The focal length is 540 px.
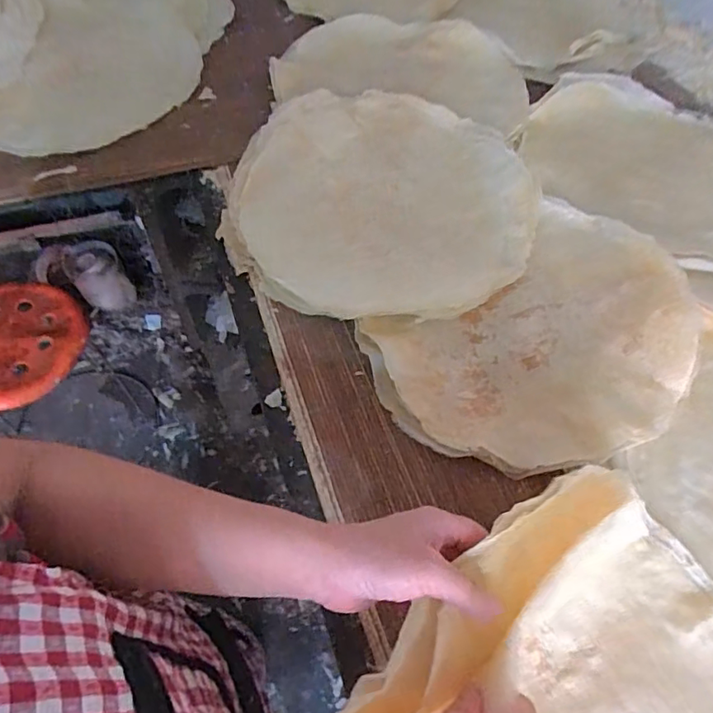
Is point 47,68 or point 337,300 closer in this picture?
point 337,300

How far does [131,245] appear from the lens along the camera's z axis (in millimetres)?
1376

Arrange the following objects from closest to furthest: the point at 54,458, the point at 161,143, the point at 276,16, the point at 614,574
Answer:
1. the point at 54,458
2. the point at 614,574
3. the point at 161,143
4. the point at 276,16

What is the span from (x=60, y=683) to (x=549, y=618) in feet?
1.146

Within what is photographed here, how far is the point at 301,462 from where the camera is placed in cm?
51.3

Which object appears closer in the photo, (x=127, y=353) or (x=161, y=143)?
(x=161, y=143)

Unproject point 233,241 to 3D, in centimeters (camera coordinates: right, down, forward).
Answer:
(-14.0, -13.2, 61.7)

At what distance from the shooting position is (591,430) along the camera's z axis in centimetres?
50.5

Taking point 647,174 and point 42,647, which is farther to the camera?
point 647,174

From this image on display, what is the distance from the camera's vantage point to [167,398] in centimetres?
134.0

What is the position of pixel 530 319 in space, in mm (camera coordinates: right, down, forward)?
(193, -41, 600)

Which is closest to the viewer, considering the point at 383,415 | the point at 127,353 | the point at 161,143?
the point at 383,415

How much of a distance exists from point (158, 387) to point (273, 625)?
0.625 m

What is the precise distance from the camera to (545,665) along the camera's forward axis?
0.412 metres

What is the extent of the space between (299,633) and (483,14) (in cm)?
123.4

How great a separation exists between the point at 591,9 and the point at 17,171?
94.4 centimetres

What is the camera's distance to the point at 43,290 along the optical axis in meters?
1.003

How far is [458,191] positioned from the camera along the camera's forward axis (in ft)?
2.193

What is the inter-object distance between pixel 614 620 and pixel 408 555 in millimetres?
237

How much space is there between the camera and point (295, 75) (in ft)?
2.464

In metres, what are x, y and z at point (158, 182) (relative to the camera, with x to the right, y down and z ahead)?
(-0.255, -0.223, 0.693)

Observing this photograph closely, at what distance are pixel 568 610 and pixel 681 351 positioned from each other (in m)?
0.283

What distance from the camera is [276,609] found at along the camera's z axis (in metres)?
1.138
